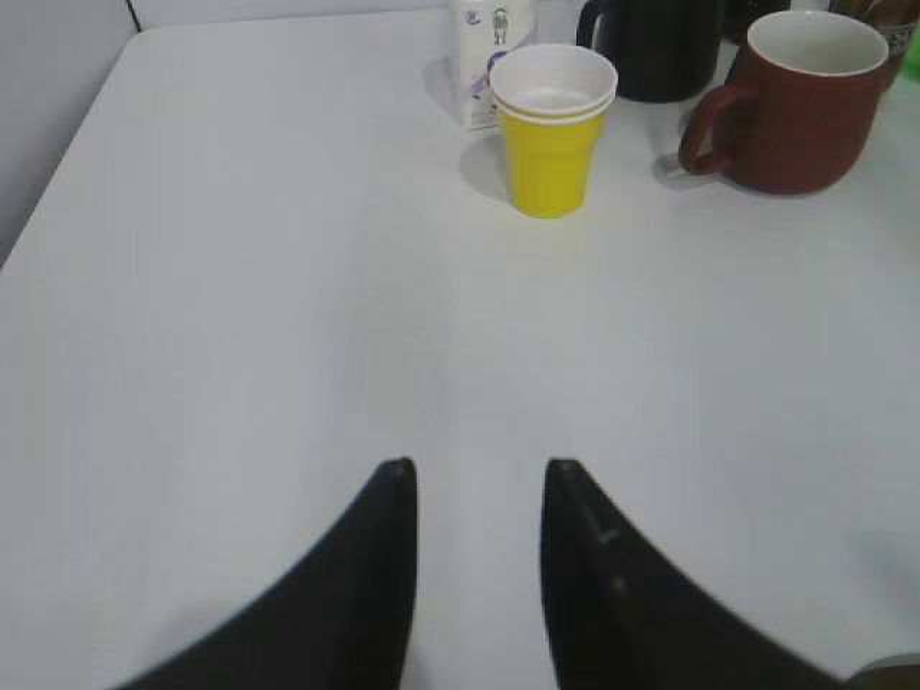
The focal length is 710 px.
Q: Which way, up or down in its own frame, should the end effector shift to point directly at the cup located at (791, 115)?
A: up
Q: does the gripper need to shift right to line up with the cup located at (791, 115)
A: yes
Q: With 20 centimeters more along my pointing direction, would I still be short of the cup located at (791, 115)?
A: yes
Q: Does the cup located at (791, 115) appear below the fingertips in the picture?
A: no
